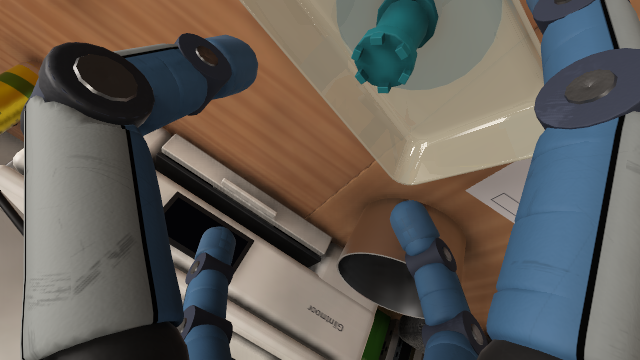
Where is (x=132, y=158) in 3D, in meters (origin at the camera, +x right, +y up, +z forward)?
(-0.032, 0.004, 0.056)

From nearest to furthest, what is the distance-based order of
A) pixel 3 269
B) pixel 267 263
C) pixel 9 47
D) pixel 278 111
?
pixel 278 111 < pixel 267 263 < pixel 9 47 < pixel 3 269

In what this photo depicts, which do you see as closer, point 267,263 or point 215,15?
point 215,15

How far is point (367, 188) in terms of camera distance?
35.0 cm

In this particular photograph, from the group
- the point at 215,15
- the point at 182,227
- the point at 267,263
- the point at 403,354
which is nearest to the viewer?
the point at 215,15

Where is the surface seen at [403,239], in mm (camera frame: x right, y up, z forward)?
(38, -27, 151)

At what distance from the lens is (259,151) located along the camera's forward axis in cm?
38.3

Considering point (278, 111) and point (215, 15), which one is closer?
point (215, 15)

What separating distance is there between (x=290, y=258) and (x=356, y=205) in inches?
4.57

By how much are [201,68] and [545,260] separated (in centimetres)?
8.4

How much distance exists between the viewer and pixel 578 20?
0.068 meters

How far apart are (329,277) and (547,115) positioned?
403mm

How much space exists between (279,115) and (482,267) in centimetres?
27.5

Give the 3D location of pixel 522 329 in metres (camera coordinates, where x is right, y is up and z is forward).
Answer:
(0.026, -0.020, 0.043)

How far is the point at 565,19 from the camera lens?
0.071 m

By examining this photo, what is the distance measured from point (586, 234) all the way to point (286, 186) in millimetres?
378

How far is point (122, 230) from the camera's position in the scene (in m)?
0.049

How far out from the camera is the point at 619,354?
0.038 m

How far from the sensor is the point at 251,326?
369 mm

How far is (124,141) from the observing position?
5.7 cm

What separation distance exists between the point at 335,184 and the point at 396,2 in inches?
8.32

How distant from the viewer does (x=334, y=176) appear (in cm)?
35.9

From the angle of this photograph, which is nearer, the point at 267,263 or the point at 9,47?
the point at 267,263
